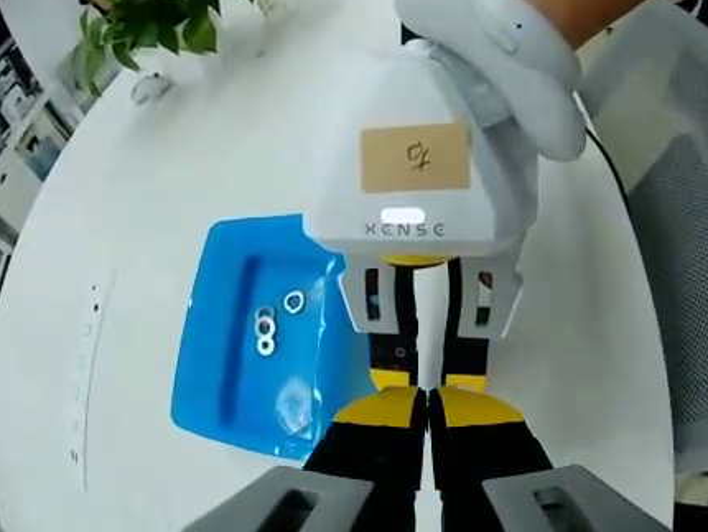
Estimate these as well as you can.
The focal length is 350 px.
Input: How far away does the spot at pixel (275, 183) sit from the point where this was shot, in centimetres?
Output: 36 centimetres
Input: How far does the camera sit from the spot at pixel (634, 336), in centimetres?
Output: 19 centimetres
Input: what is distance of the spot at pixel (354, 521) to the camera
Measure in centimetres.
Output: 5 centimetres
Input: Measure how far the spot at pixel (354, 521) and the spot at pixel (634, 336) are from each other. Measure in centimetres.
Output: 25 centimetres
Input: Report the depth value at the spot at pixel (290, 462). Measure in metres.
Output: 0.23 metres
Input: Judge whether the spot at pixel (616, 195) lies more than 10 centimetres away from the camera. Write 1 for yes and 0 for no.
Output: 1
